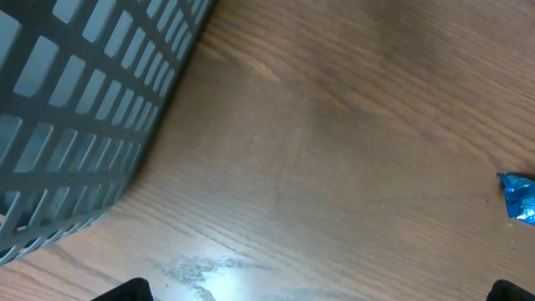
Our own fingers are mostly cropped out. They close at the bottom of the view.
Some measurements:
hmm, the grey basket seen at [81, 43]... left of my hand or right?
Left
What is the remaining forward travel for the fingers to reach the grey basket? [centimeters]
Approx. 11.7 centimeters
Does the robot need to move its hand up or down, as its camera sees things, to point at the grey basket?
Up
